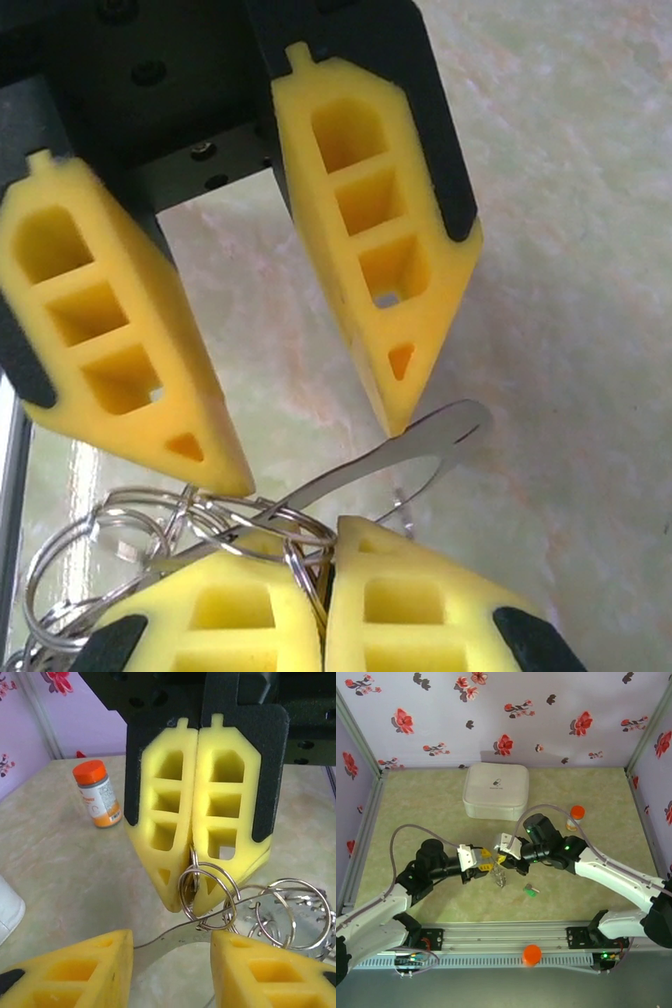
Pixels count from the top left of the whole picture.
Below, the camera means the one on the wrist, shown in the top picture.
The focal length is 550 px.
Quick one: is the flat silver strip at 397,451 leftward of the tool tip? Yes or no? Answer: no
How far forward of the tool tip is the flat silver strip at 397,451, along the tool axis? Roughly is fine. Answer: roughly 18 cm
